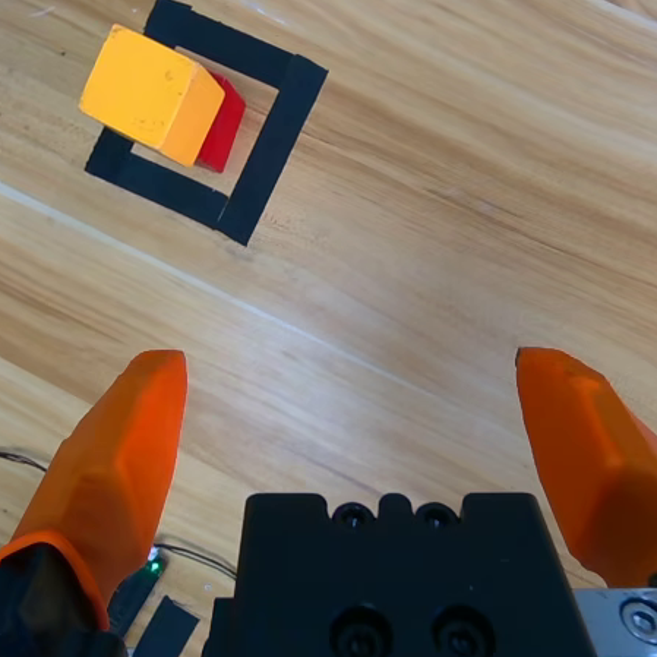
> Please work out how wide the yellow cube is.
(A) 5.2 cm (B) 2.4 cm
(A) 5.2 cm
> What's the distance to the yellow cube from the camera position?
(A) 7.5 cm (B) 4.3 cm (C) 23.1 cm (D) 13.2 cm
(C) 23.1 cm
